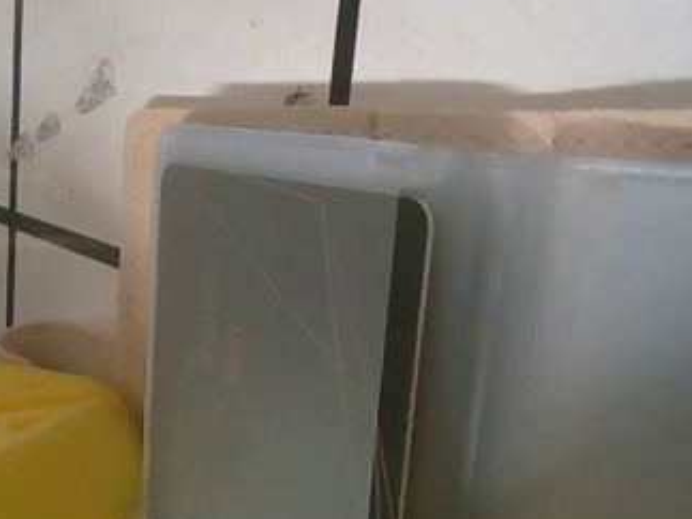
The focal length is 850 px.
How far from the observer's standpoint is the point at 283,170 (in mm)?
104

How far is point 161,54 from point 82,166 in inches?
1.30

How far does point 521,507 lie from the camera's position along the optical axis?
8.5cm

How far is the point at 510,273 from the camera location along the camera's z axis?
85 millimetres

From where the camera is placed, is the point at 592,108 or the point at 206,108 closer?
the point at 592,108

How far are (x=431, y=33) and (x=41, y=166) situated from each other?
0.10 m

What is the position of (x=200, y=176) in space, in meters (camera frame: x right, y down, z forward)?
(-0.020, -0.011, 0.116)

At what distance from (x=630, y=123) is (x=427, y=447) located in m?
0.04

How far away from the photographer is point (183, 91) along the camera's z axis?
140mm

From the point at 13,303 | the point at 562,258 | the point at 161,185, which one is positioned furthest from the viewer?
the point at 13,303

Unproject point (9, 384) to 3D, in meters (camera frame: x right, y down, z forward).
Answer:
(-0.056, 0.021, 0.141)

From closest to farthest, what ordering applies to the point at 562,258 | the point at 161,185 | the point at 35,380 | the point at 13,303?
1. the point at 562,258
2. the point at 161,185
3. the point at 35,380
4. the point at 13,303

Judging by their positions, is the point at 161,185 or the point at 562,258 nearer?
the point at 562,258

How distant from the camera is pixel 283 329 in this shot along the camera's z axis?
0.10 m

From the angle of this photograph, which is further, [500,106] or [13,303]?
[13,303]

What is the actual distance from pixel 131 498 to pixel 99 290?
0.147 feet

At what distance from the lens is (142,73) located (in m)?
0.15

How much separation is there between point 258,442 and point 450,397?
0.100 ft

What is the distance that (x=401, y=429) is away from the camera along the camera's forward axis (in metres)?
0.09

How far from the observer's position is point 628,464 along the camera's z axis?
77mm

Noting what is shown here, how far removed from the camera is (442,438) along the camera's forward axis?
9.1 centimetres

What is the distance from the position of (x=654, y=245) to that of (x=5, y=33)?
158 millimetres

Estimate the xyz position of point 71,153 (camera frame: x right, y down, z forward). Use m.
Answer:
(-0.053, -0.020, 0.168)
